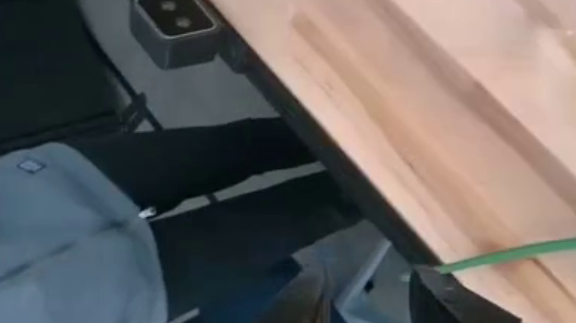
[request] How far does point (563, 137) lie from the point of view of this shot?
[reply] Its depth is about 20 cm.
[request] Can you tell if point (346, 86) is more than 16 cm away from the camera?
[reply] Yes
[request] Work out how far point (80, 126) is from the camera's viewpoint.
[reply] 228 cm, roughly.
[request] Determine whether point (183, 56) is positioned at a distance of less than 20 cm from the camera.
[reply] No
